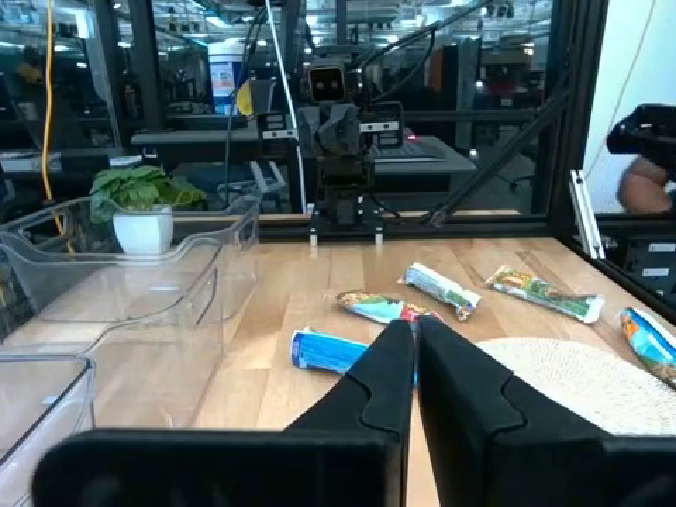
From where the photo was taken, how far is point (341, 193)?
28.84 inches

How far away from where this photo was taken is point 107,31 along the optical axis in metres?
2.417

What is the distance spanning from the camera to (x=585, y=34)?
2.132 feet

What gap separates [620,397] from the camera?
1.146ft

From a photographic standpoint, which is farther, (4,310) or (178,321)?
(4,310)

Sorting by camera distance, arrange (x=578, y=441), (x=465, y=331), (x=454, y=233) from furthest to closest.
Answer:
(x=454, y=233), (x=465, y=331), (x=578, y=441)

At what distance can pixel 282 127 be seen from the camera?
59.5 cm

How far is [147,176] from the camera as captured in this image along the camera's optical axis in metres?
0.695

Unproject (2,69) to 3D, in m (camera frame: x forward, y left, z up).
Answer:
(2.924, 2.092, 1.146)

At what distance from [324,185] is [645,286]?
0.471 metres

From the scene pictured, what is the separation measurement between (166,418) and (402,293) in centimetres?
30.5

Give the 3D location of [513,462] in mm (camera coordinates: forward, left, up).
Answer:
(48, -19, -23)

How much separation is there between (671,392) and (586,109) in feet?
1.586

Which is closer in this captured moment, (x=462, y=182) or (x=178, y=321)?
(x=178, y=321)

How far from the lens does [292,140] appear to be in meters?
0.597

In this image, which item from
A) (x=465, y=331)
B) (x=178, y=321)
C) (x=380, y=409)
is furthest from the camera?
(x=465, y=331)

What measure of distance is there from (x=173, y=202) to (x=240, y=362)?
40.4cm

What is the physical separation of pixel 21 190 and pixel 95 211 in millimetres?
1942

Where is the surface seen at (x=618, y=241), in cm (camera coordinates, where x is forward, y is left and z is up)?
(76.1, -48.5, 2.1)

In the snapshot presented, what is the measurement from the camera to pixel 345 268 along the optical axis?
650 mm

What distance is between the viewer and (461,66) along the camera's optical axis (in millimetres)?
2348

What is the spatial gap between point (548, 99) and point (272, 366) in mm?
601
